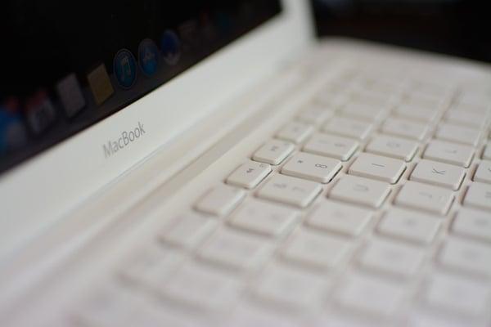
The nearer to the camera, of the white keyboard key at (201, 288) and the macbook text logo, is the white keyboard key.
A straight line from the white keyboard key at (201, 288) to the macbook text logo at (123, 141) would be 4.8 centimetres long.
